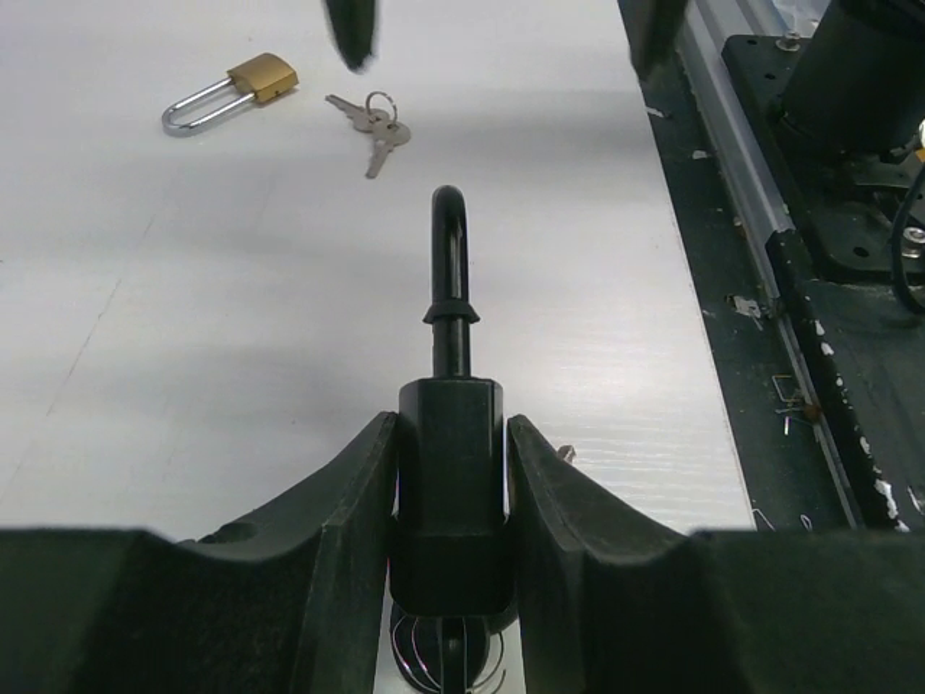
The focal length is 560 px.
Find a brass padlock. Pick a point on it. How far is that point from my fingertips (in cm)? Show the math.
Where the fingertips would meet: at (451, 425), depth ~ 14.9 cm
Brass padlock: at (265, 78), depth ~ 30.0 cm
Forward = object depth - fingertip depth = 30.0 - 14.9 = 15.1 cm
Right of the fingertips ~ -10.4 cm
Down from the fingertips ~ -16.7 cm
Total distance = sqrt(forward**2 + right**2 + down**2) = sqrt(15.1**2 + (-10.4)**2 + (-16.7)**2) = 24.8 cm
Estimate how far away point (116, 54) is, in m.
0.333
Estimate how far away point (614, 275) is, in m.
0.239
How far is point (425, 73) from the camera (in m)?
0.328
